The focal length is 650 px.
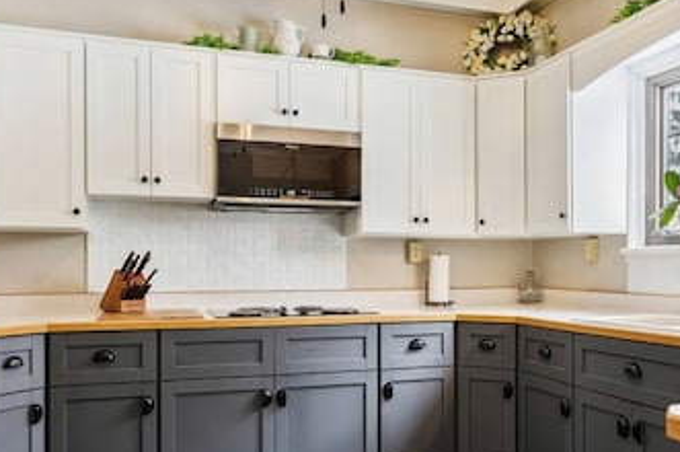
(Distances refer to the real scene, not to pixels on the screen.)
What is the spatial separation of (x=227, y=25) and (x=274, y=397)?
209 centimetres

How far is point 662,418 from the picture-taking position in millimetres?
2172

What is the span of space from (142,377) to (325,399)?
83 centimetres

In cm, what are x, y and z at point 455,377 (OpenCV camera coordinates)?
(59, 76, 323)

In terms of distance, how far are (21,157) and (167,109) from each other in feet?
2.28

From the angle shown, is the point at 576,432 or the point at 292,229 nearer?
the point at 576,432

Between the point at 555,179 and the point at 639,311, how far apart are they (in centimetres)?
80

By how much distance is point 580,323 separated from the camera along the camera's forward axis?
103 inches

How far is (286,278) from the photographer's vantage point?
12.1 ft

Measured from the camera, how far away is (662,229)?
3.14 metres

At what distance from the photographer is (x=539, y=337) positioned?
2927mm

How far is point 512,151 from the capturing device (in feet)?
12.2

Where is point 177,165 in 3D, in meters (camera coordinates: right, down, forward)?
(-0.80, -0.30, 3.28)

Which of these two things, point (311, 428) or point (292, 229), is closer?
point (311, 428)

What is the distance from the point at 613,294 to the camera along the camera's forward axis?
132 inches

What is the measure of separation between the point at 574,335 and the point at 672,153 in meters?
1.28

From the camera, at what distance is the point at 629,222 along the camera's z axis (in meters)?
3.33

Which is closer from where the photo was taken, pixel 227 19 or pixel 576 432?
pixel 576 432

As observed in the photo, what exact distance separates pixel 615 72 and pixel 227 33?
2.12 m

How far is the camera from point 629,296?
324 cm

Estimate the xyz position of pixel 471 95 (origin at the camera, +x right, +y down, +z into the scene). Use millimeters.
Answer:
(773, -758, 3772)
